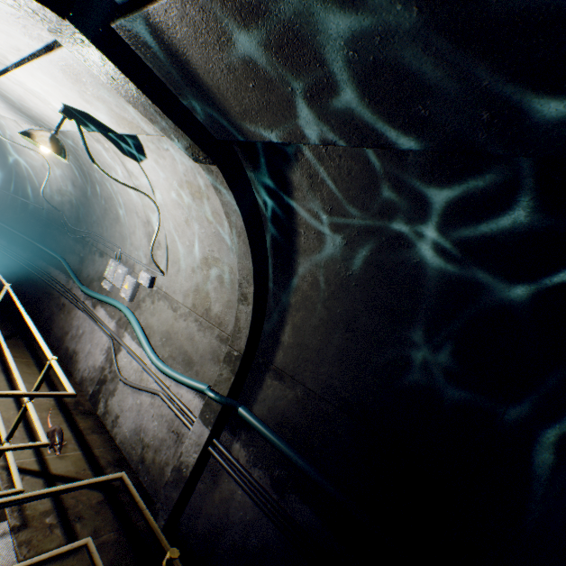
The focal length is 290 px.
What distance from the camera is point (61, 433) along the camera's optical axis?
3.71 meters

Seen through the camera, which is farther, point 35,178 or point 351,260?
point 35,178

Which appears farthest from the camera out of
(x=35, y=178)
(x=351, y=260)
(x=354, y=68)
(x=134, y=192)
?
(x=35, y=178)

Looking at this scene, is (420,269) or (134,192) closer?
(420,269)

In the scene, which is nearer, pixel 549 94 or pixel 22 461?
pixel 549 94

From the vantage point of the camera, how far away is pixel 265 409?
3.23 metres

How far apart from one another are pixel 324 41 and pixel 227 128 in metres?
1.04

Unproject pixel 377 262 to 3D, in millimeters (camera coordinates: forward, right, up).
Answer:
(2160, 709, 153)

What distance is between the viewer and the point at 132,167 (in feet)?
13.2

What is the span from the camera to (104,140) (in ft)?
12.9

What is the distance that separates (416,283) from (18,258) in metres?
9.02

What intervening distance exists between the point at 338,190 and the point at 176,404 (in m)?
3.54

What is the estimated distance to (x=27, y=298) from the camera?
678 centimetres

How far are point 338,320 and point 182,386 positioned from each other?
8.33 feet

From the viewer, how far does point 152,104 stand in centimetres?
177

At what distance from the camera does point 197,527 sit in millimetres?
3235

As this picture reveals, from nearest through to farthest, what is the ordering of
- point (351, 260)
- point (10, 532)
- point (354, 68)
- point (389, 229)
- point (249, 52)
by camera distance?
point (354, 68) < point (249, 52) < point (389, 229) < point (351, 260) < point (10, 532)

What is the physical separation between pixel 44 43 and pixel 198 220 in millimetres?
1934

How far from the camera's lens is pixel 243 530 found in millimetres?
2972

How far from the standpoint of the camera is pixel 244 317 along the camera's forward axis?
3.24 m

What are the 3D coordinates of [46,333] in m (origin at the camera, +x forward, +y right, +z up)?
(6.34, -5.16, -1.09)

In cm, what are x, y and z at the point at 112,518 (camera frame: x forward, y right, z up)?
(316, -185, -256)

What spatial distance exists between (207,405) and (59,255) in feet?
18.7
